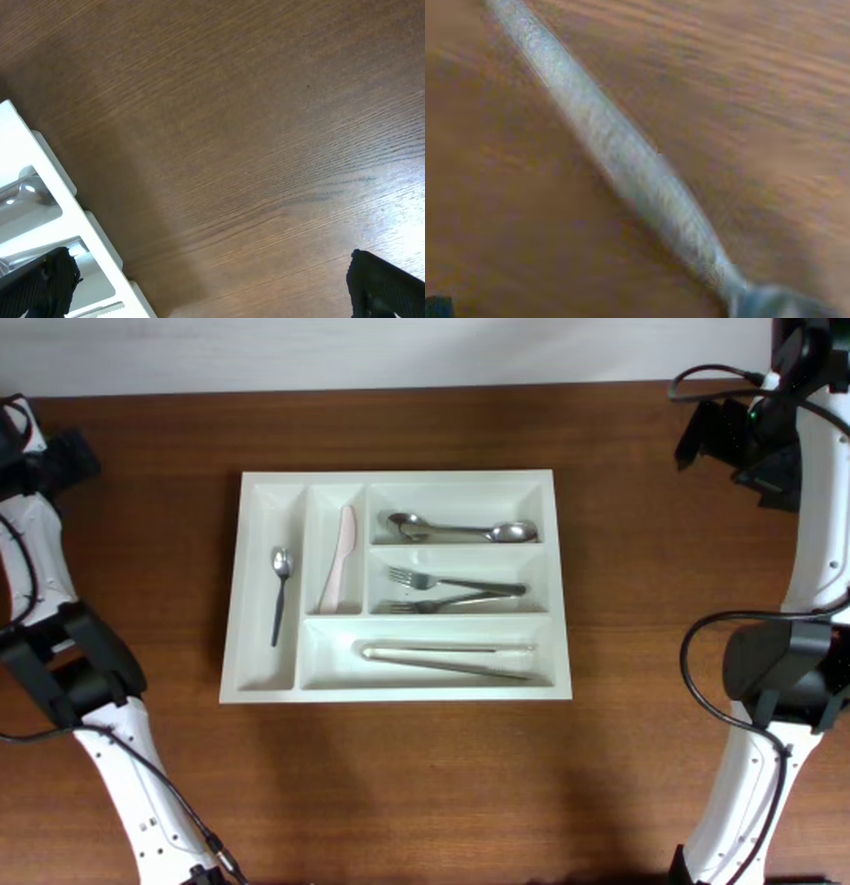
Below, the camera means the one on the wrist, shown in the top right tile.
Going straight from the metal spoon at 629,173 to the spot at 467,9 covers 7.0 centimeters.
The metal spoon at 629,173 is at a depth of 11.7 centimeters.
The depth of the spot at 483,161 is 11.8 centimeters.
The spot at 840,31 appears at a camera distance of 13.6 centimeters.
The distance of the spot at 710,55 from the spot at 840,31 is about 4.3 centimeters.
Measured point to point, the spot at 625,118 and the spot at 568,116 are 1.5 centimeters apart.
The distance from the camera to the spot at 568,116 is 12.3 centimeters.
